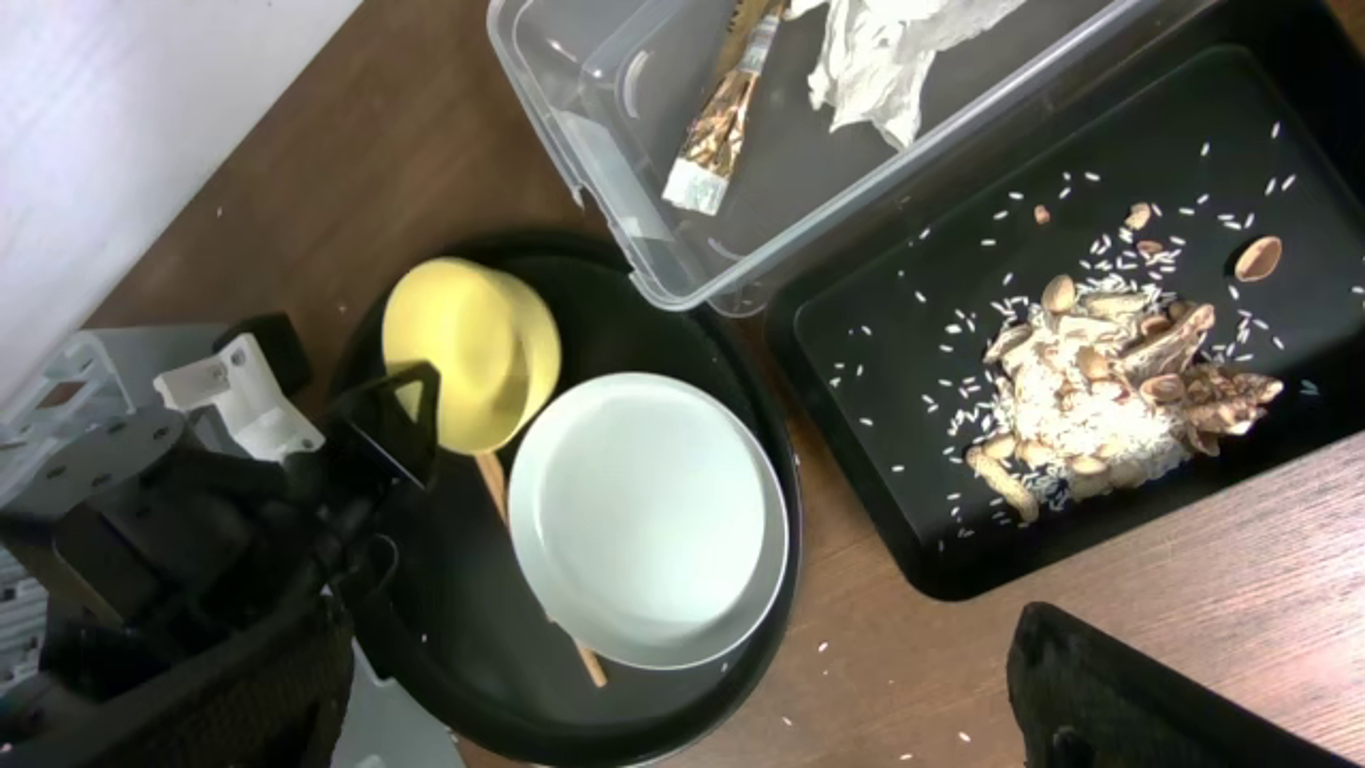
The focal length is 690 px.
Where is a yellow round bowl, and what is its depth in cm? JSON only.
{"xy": [466, 316], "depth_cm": 45.3}
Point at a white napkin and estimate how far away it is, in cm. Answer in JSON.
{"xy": [888, 35], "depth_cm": 35.1}
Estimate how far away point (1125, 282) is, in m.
0.34
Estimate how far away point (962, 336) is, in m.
0.37
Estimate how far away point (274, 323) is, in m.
0.38
